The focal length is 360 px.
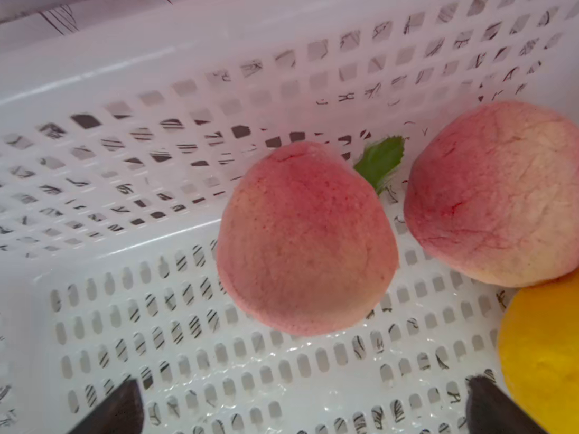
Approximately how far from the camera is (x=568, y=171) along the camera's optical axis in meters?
0.12

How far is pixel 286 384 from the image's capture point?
0.602ft

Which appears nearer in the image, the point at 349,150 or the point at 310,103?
the point at 310,103

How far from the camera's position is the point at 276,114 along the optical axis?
13.2cm

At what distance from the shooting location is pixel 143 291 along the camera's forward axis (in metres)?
0.19

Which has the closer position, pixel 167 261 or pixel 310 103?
pixel 310 103

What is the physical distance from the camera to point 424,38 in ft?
0.38

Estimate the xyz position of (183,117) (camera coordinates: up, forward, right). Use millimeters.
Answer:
(32, 120, -36)

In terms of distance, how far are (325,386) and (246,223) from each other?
0.335 feet

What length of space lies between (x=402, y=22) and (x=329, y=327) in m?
0.10

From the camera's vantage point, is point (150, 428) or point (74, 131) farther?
point (150, 428)

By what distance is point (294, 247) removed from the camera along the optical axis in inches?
4.58

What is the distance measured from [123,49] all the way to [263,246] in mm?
67

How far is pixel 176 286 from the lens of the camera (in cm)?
19.0

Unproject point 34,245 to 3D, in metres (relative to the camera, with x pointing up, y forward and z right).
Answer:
(-0.011, 0.167, -0.115)

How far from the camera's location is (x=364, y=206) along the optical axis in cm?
12.0

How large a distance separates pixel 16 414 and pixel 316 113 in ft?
0.60

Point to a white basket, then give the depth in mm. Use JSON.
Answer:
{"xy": [189, 67], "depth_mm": 101}
